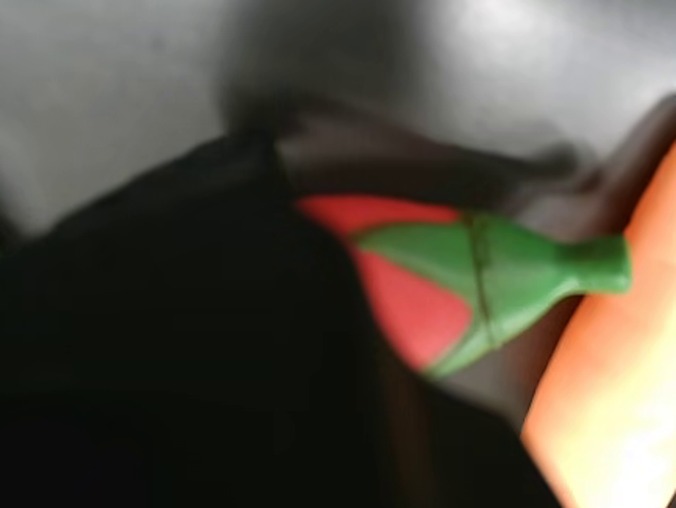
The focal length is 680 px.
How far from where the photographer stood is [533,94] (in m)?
0.118

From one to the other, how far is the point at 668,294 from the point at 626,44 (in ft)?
0.161

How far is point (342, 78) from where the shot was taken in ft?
0.387

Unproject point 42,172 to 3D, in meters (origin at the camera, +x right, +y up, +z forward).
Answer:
(-0.063, 0.017, 0.132)

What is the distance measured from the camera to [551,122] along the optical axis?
4.78 inches

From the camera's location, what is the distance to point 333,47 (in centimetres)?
11.4

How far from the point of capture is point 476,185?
0.132 m

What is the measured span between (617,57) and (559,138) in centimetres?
2.1

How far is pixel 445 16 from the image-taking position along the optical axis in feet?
0.357

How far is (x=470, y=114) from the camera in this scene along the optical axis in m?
0.121

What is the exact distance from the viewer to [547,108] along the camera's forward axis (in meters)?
0.120

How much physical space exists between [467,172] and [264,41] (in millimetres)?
47

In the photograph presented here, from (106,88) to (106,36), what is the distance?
1.1 centimetres

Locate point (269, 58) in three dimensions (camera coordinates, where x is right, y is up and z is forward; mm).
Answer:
(-12, 35, 116)
